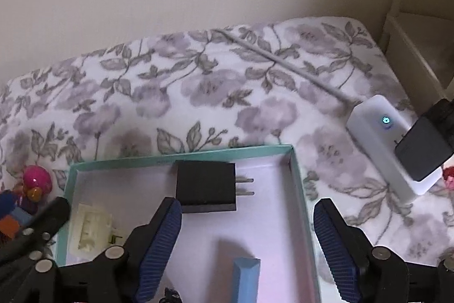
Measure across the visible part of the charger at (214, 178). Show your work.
Real size ≈ 4.4 cm
Opposite edges: (214, 161), (214, 211)
Size in pixels = 211 − 161 = 50 px
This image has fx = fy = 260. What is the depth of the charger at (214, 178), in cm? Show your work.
Depth = focal length × real size / size in pixels = 260 × 4.4 / 50 = 22.9 cm
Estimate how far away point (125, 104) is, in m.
0.306
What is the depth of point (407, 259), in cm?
19.0
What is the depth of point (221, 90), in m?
0.304
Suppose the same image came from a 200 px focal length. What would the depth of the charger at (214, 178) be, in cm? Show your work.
Depth = focal length × real size / size in pixels = 200 × 4.4 / 50 = 17.6 cm
